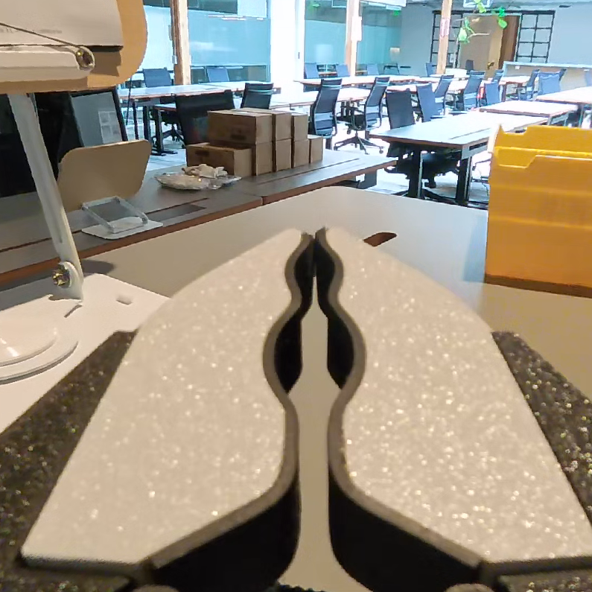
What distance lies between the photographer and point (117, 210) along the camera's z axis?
2.067 metres

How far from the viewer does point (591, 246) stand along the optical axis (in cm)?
45.1

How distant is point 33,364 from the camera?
1.088 ft

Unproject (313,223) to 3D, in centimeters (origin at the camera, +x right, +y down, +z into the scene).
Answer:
(2.1, -7.7, 63.0)

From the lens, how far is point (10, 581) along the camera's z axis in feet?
0.208

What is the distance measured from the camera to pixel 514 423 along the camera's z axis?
0.264ft

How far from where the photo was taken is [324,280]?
117 millimetres

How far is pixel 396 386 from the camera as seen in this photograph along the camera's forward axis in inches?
3.40

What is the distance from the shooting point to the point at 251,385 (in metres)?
0.087

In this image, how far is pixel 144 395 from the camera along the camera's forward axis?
86mm
